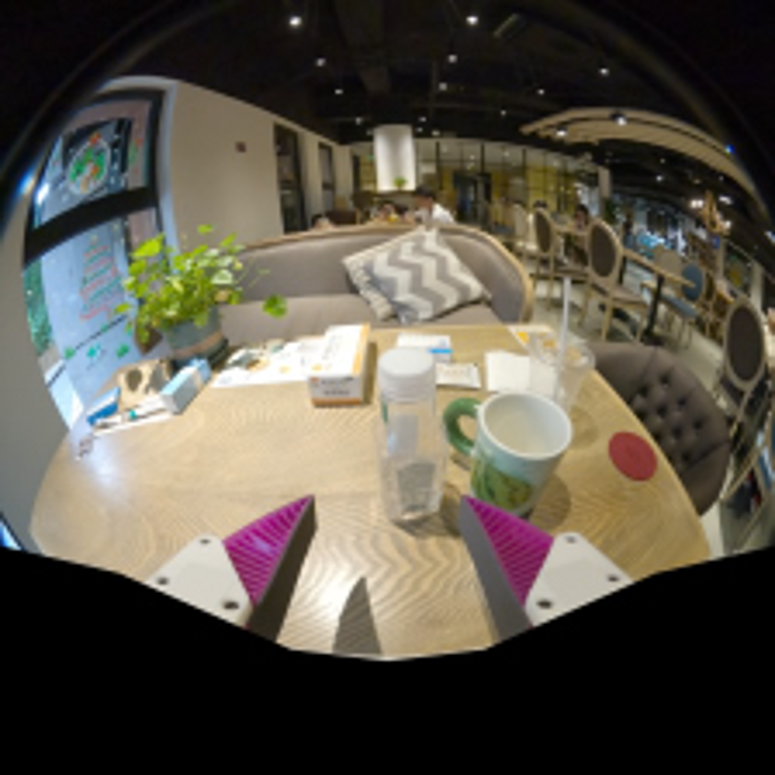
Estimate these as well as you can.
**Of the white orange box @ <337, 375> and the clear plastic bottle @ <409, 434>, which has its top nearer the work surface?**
The white orange box.

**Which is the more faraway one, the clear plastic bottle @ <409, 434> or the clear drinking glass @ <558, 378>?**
The clear drinking glass.

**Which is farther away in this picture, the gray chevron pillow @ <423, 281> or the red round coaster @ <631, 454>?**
The gray chevron pillow.

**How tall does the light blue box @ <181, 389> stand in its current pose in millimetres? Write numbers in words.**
Forty millimetres.

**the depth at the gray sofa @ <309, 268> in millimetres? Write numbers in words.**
One thousand three hundred seventy-one millimetres.

